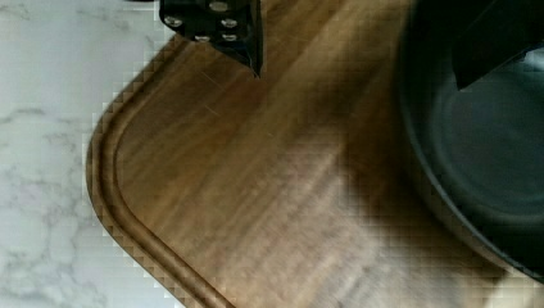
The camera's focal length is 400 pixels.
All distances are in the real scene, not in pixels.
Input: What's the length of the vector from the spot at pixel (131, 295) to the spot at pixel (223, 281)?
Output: 5.4 centimeters
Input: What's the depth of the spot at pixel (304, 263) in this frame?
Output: 20.9 centimeters
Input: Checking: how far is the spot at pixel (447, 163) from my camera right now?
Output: 22.0 centimeters
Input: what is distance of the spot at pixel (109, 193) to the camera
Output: 21.3 centimeters
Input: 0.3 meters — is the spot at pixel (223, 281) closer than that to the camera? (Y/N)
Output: Y
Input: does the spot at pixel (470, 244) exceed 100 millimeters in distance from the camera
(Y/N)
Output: Y
